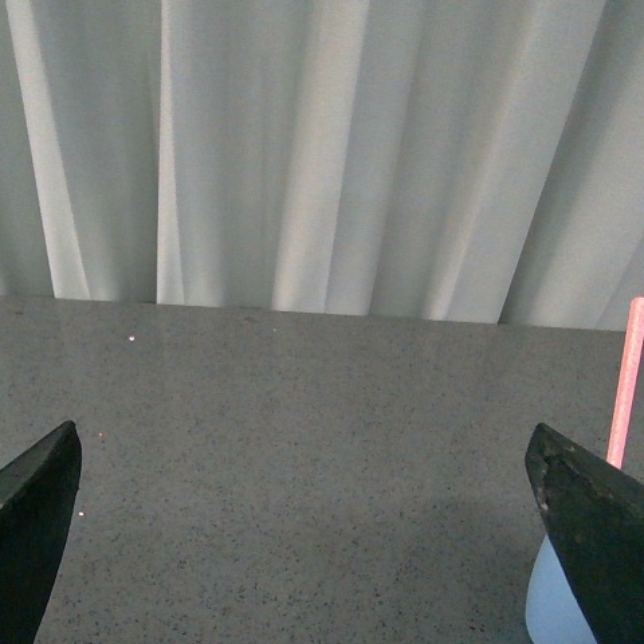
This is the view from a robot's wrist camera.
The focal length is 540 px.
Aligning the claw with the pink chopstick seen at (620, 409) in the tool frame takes 20.2 cm right and 12.0 cm down.
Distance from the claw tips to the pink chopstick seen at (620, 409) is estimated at 28.4 cm.
